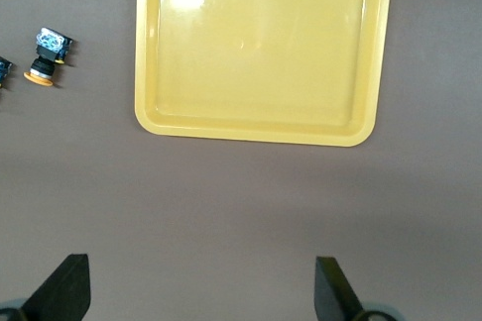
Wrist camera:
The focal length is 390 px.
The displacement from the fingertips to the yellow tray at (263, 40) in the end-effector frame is 5.9 centimetres right, 13.6 centimetres up and 39.9 centimetres forward.
